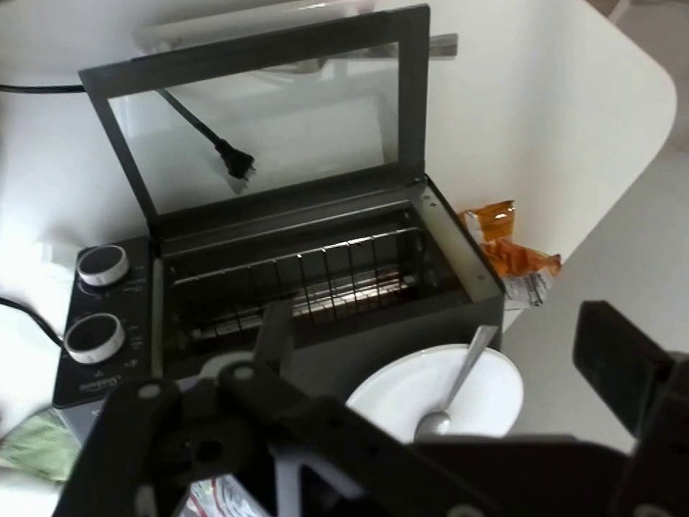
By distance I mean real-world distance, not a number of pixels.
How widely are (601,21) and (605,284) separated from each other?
863 mm

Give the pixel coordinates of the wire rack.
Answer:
(326, 276)

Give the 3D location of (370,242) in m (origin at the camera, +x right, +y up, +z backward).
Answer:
(0.026, 0.016, -0.523)

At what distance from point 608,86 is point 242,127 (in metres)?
0.417

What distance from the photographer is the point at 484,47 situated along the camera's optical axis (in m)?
0.538

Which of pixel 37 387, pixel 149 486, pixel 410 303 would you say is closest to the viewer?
pixel 149 486

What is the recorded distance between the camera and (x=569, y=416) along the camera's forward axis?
1.160 metres

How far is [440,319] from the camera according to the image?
42.3 cm

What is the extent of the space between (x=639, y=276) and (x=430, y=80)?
3.126ft

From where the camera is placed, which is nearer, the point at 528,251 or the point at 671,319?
the point at 528,251

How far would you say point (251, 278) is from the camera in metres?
0.506

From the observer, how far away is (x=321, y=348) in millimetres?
410

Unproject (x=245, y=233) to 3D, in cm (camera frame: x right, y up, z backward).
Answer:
(-10.0, 2.6, -52.6)

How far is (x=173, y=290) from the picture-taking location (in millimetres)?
480

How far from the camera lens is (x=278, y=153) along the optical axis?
1.779 feet

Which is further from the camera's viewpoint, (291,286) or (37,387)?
(37,387)

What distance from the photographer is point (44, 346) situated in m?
0.592

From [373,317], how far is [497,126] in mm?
302
